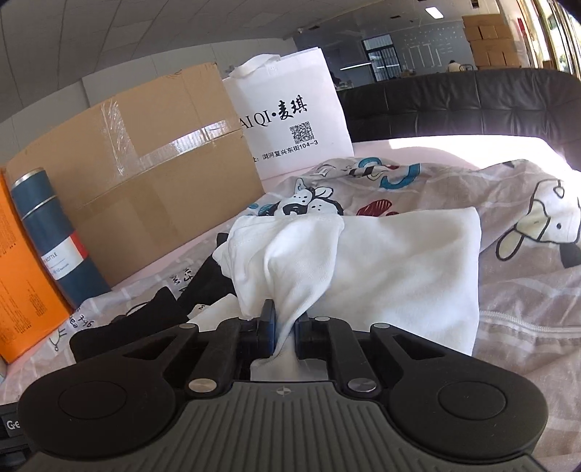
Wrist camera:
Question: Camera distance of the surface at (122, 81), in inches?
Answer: From the lens, the surface at (122, 81) is about 113.3 inches away.

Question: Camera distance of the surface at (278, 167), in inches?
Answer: From the lens, the surface at (278, 167) is about 23.2 inches away.

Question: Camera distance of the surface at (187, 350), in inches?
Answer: From the lens, the surface at (187, 350) is about 2.9 inches away.

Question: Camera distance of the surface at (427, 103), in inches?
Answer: From the lens, the surface at (427, 103) is about 44.6 inches away.

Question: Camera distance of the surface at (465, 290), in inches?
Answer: From the lens, the surface at (465, 290) is about 4.7 inches away.

